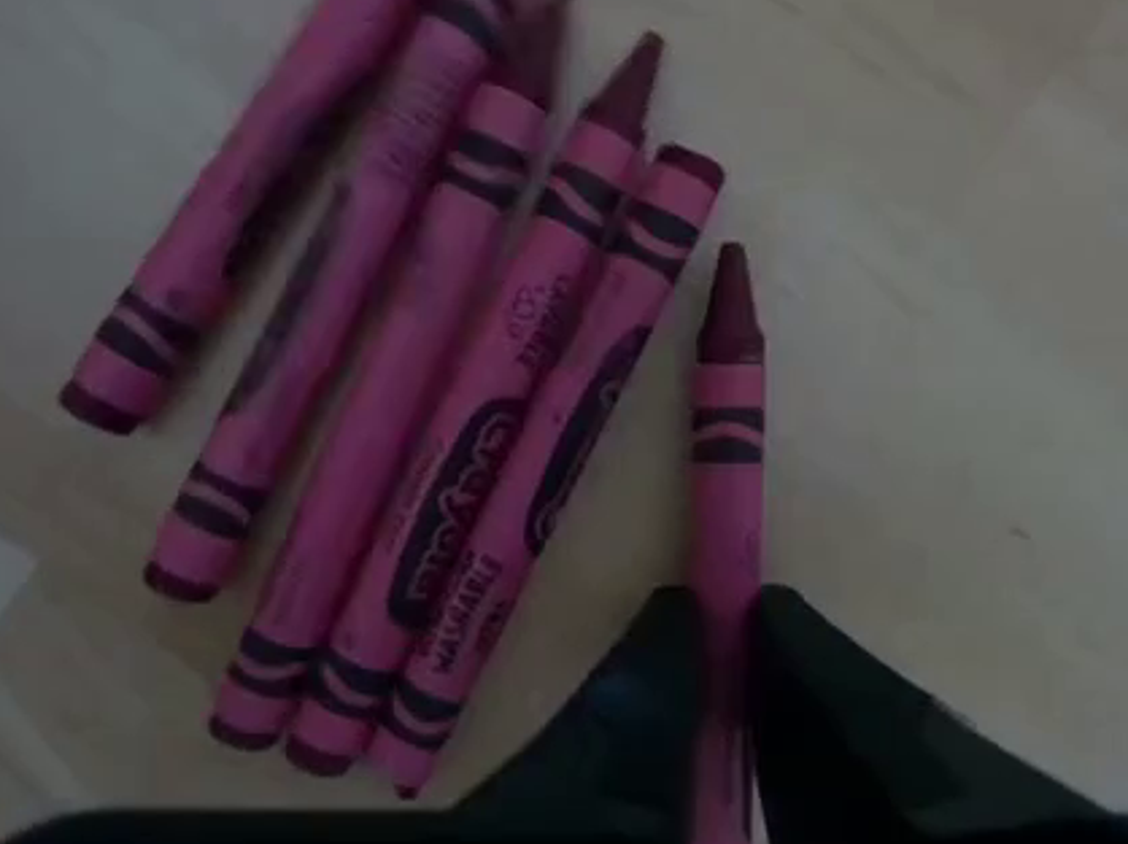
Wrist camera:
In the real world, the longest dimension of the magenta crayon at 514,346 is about 88 millimetres.
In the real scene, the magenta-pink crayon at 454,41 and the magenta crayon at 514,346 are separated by 31 millimetres, point to point.
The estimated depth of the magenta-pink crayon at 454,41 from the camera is 88 millimetres.
